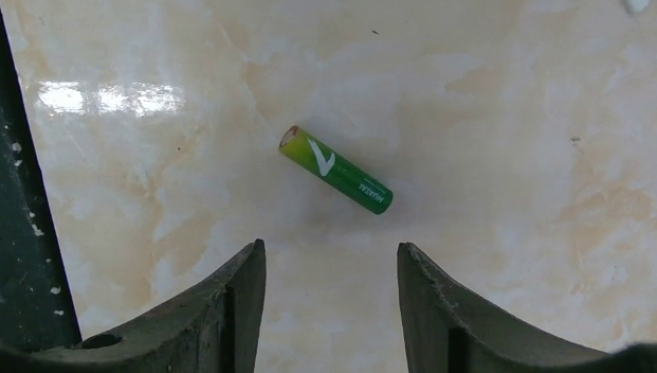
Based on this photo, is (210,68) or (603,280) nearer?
(210,68)

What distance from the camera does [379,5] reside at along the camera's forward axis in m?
0.138

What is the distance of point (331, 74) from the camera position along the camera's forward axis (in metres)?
0.146

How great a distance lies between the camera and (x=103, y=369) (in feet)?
0.153

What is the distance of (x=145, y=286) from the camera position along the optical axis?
173 millimetres

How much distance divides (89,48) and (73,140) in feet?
0.098

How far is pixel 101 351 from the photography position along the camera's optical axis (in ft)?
0.221

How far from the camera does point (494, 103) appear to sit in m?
0.158

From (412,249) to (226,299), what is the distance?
0.062 meters

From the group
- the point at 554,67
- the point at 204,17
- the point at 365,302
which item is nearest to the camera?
the point at 204,17

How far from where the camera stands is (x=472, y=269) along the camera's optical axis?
0.629 ft

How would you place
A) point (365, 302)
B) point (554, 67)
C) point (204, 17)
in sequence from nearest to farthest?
point (204, 17) < point (554, 67) < point (365, 302)

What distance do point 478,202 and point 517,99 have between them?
1.65 inches

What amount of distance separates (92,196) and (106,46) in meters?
0.050

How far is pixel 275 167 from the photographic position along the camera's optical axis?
6.22 inches

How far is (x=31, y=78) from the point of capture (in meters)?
0.135

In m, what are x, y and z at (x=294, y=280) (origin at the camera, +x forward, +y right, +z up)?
(0.181, -0.013, -0.037)

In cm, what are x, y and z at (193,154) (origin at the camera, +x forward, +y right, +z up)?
(15.2, -4.4, 1.1)

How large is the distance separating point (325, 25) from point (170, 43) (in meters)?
0.046

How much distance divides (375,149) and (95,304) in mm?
119

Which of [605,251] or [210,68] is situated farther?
[605,251]

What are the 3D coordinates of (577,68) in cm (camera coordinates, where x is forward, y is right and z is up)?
(15.6, 8.7, 4.1)

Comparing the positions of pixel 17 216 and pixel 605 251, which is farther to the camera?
pixel 605 251
